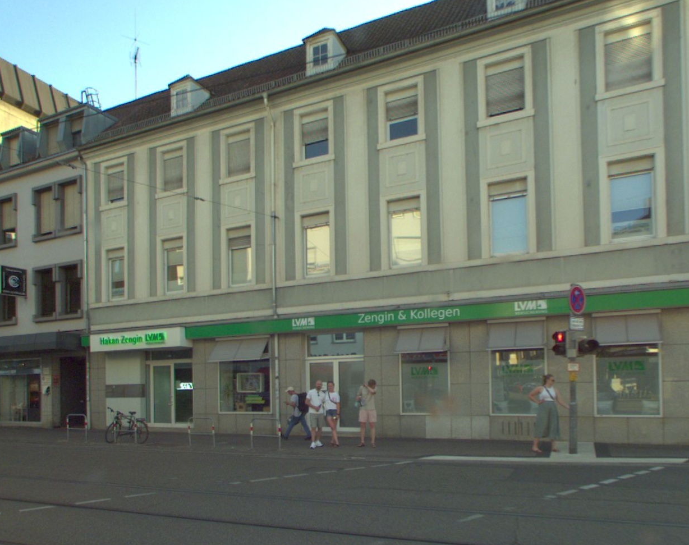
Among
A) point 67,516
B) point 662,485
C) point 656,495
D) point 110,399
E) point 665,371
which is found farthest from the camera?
point 110,399

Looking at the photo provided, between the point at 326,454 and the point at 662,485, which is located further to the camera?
the point at 326,454

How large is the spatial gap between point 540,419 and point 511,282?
13.5ft

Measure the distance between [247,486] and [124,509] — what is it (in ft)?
7.16

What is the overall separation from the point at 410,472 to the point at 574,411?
20.4ft

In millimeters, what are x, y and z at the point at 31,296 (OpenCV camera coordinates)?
(-13523, 980, 22817)

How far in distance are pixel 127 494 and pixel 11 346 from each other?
1654cm

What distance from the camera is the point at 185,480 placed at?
910 centimetres

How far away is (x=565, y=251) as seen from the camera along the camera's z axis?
14835 mm

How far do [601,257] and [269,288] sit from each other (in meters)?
9.74

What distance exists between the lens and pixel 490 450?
12.9m

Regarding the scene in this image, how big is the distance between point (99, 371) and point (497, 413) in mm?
15130

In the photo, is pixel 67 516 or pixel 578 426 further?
pixel 578 426

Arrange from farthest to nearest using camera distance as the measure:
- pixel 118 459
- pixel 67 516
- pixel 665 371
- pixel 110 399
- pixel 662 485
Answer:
pixel 110 399 > pixel 665 371 > pixel 118 459 > pixel 662 485 > pixel 67 516

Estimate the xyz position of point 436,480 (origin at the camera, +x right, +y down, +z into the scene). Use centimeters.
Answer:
(158, 350, 896)

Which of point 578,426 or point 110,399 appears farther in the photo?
point 110,399

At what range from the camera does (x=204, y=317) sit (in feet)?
62.5

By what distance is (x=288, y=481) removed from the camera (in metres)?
8.80

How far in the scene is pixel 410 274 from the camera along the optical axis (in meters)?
16.3

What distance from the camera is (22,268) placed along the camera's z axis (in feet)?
76.3

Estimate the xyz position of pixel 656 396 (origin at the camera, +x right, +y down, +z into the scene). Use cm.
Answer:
(751, 300, 1338)

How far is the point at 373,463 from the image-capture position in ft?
37.0

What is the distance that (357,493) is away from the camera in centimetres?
773
